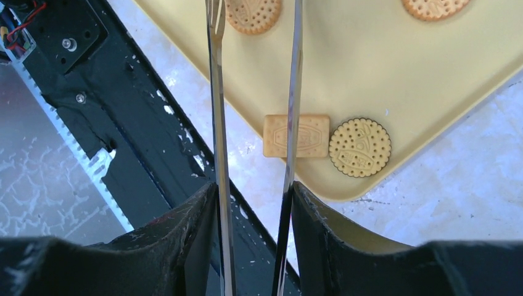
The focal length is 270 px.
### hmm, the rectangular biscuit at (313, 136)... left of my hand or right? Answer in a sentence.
In the photo, the rectangular biscuit at (313, 136) is found to the right of the gripper.

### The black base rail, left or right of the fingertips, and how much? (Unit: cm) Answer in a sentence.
For the fingers to line up with the black base rail, the hand should shift 17.1cm to the left.

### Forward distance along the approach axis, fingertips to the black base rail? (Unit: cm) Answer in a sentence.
Along the tool axis, the black base rail sits beyond the tool tip by 15.3cm.

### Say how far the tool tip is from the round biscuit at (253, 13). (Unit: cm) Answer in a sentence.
The round biscuit at (253, 13) is located 16.2cm from the end effector's fingertips.

